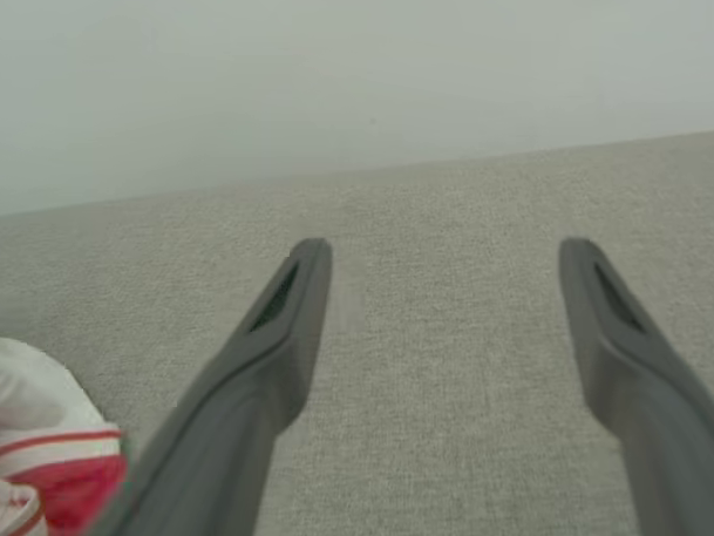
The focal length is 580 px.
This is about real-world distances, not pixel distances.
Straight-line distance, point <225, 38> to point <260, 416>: 55.5 cm.
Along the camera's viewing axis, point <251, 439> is 7.7 cm out.
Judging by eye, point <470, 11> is 51.9 cm from the camera.
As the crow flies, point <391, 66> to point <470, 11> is 9.4 cm.
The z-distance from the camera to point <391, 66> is 56.0 cm.
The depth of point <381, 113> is 59.0 cm.
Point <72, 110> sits 63.1 cm from the camera.
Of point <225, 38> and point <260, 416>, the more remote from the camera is point <225, 38>.
